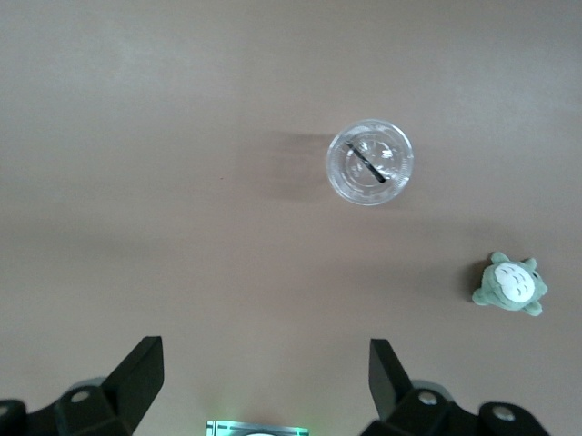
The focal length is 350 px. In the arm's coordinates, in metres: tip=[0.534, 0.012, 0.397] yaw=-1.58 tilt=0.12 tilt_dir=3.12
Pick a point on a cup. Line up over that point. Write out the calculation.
Cup: pixel (369, 163)
Going straight down, the gripper lands at: (284, 198)
Gap right in the image ≈ 0.102 m
Gap up in the image ≈ 0.064 m
Image right, in the arm's axes = (cos(yaw), sin(yaw)) = (cos(-1.58), sin(-1.58)) = (-0.009, -1.000)
Image up, in the arm's axes = (-sin(yaw), cos(yaw)) = (1.000, -0.009)
Move = gap right · image right + gap up · image up = 0.102 · (-0.009, -1.000) + 0.064 · (1.000, -0.009) = (0.063, -0.103) m
Target = tip + move = (0.534, 0.012) + (0.063, -0.103) = (0.597, -0.091) m
Length of the move = √(0.063² + (-0.103)²) = 0.121 m
Already lined up (within 0.02 m)? 0.121 ≥ 0.02, so no
